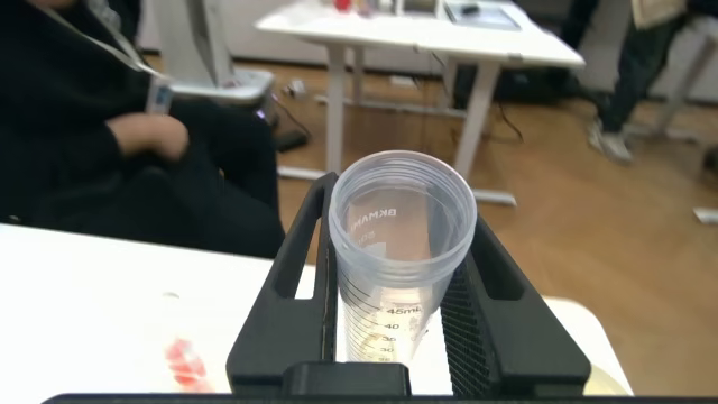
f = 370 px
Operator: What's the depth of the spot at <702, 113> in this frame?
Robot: ~283.7 centimetres
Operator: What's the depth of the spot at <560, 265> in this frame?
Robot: ~146.6 centimetres
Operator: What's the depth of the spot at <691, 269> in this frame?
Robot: ~149.1 centimetres
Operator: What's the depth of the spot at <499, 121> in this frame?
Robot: ~249.6 centimetres
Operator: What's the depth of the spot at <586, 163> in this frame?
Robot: ~211.9 centimetres
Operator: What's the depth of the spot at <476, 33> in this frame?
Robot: ~146.6 centimetres
